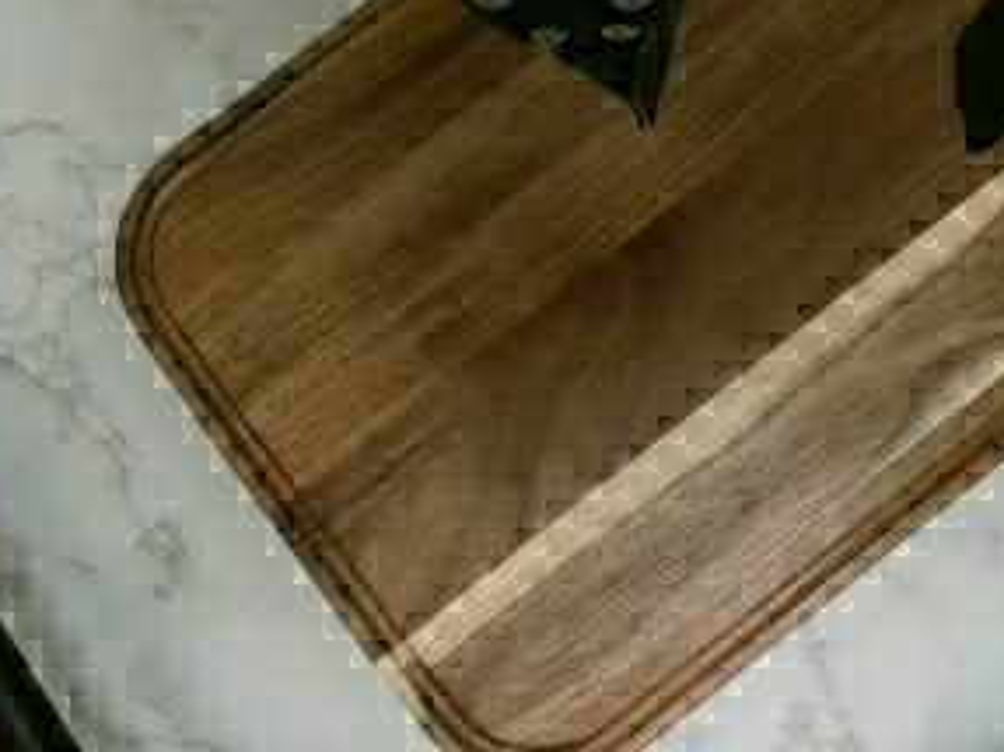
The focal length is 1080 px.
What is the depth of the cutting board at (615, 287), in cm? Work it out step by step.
Physical size ≈ 35.4 cm
Opposite edges: (289, 539), (968, 16)
Size in the image = √((968 − 289)² + (539 − 16)²) = 857 px
Distance = focal length × physical size / size in the image = 1080 × 35.4 / 857 = 44.6 cm
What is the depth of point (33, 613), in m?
0.450
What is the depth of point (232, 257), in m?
0.456
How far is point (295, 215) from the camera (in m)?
0.457
